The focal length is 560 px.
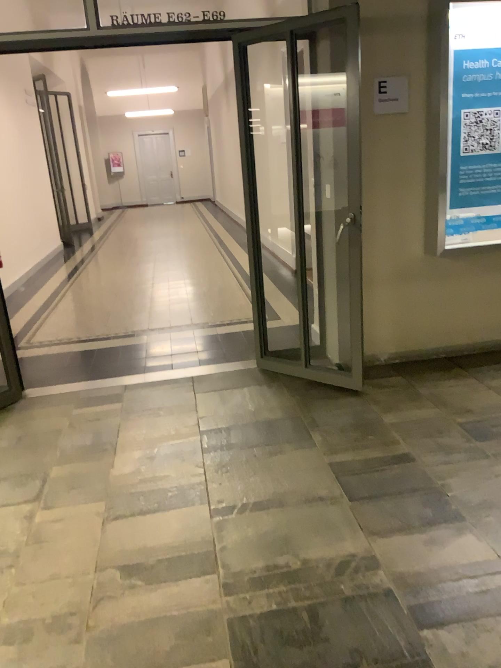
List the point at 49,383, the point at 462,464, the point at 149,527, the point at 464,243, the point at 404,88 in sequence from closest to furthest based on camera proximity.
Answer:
the point at 149,527 < the point at 462,464 < the point at 404,88 < the point at 464,243 < the point at 49,383

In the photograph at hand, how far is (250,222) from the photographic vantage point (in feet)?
11.7

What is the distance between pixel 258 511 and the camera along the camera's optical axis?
2383mm

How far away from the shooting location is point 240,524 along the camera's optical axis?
7.57 ft

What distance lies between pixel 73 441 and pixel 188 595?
143 centimetres

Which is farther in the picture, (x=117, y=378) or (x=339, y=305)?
(x=117, y=378)

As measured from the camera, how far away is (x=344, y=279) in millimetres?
3574

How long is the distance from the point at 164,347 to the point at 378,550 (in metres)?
2.79

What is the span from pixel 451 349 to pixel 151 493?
2.34m

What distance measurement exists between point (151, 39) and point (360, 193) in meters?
1.54

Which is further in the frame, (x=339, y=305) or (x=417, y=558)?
(x=339, y=305)

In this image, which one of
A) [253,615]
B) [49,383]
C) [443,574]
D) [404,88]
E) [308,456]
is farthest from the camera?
[49,383]

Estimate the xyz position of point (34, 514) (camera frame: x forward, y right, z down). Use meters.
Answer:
(2.48, -0.96, 0.83)

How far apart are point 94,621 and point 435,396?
2297 mm

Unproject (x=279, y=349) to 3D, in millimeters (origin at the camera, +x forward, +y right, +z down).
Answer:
(4078, 218, 168)

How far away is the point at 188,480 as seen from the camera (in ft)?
8.70

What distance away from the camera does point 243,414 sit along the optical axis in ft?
10.7

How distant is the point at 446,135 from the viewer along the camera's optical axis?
3.40m

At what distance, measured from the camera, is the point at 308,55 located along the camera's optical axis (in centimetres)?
342

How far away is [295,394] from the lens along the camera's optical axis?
351 centimetres

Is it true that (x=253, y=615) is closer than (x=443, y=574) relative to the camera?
Yes

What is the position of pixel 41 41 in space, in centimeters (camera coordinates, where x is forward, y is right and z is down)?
(321, -120, -164)

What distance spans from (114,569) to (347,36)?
2713 millimetres
